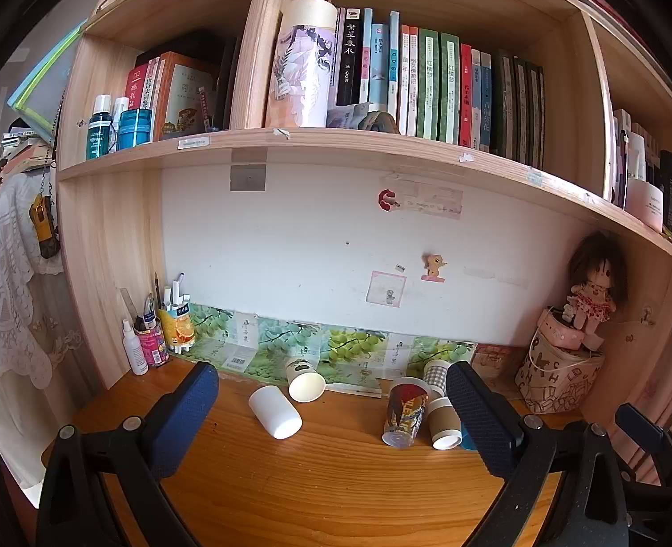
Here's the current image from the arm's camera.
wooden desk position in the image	x=328, y=486
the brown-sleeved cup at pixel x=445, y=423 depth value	398 mm
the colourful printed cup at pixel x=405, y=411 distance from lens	415 mm
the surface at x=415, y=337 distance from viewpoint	584 mm
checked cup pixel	x=436, y=373
